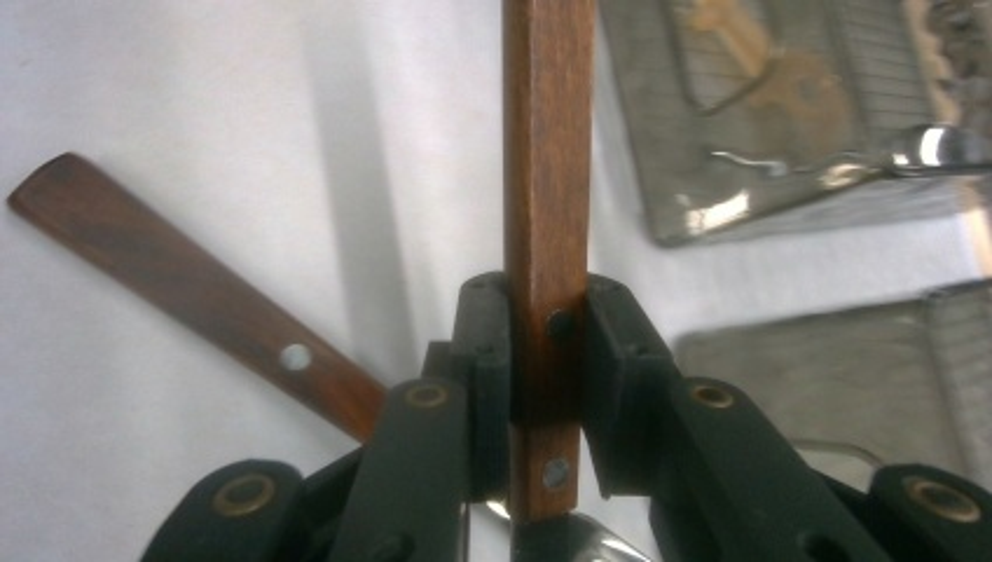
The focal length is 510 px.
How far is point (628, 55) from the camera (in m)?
0.178
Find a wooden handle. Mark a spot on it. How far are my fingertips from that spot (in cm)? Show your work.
Where the fingertips would meet: at (535, 311), depth ≈ 11.2 cm
Wooden handle: at (71, 200), depth ≈ 10.0 cm
Forward = object depth − fingertip depth = 10.0 − 11.2 = -1.2 cm
Right of the fingertips ≈ -9.3 cm
Down from the fingertips ≈ -2.3 cm
Distance = √(forward² + right² + down²) = √((-1.2)² + (-9.3)² + (-2.3)²) = 9.7 cm
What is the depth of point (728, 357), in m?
0.157
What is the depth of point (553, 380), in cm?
8.5
